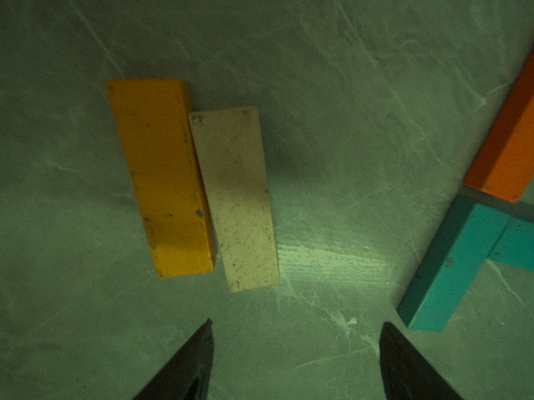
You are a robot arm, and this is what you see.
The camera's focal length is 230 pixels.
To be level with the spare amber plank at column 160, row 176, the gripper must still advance 3.6 cm.
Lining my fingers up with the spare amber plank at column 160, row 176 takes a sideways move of 6.1 cm to the left.
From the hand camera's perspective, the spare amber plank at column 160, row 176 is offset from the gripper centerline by 5.1 cm up.
